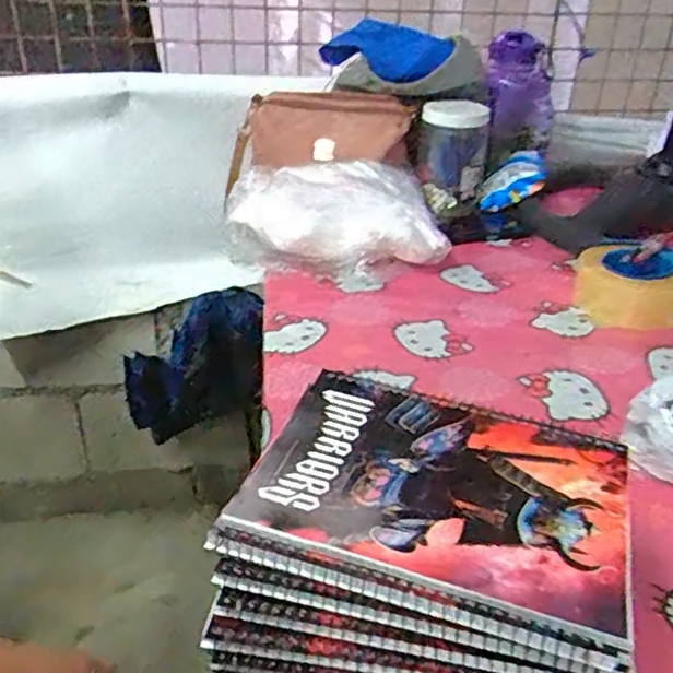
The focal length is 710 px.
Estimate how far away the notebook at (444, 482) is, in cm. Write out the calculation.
Edges: (227, 505), (626, 635)
Real span ≈ 23.4 cm
Apparent span = √((626 − 227)² + (635 − 505)²) = 420 px
Depth = focal length × real span ÷ apparent span = 710 × 23.4 ÷ 420 = 39.6 cm
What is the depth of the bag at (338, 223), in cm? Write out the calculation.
Edges: (228, 235), (434, 217)
Real span ≈ 27.8 cm
Apparent span = √((434 − 228)² + (235 − 217)²) = 207 px
Depth = focal length × real span ÷ apparent span = 710 × 27.8 ÷ 207 = 95.4 cm
